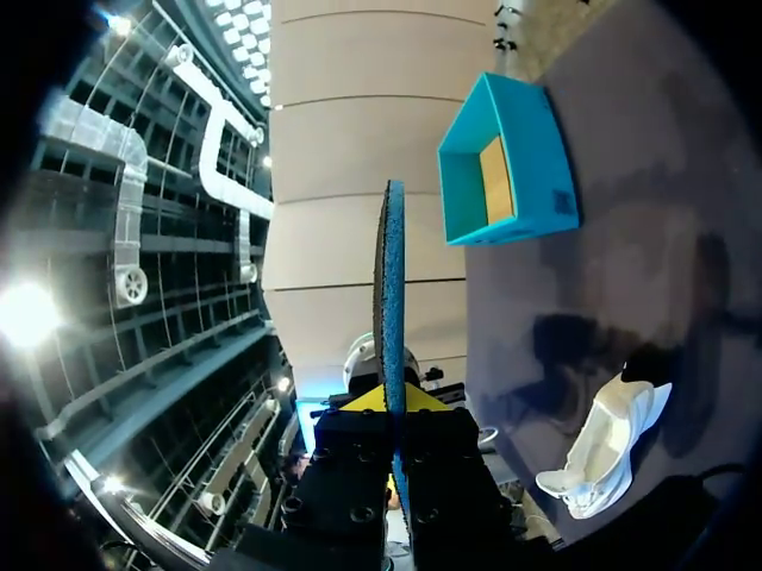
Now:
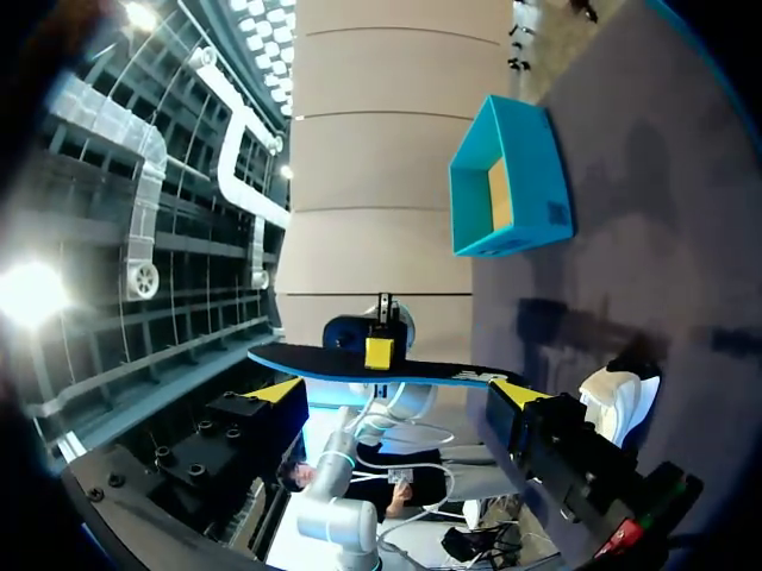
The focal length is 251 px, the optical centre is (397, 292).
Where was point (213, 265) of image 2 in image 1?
[201, 262]
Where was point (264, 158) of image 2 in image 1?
[246, 151]
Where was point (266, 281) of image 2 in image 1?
[254, 274]
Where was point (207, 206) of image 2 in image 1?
[191, 204]
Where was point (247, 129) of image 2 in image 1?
[226, 123]
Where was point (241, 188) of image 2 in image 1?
[223, 183]
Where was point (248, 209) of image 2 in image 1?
[232, 204]
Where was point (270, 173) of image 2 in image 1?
[253, 165]
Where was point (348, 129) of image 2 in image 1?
[330, 115]
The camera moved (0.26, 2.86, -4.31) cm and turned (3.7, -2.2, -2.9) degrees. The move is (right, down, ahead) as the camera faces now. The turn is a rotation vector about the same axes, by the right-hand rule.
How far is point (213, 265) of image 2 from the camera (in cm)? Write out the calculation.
Same point in image 1: (201, 262)
Lens distortion: too large to triangulate
Estimated depth ≈ 435.8 cm
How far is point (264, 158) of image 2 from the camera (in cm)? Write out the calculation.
Same point in image 1: (246, 151)
Lens distortion: too large to triangulate
Estimated depth ≈ 509.3 cm
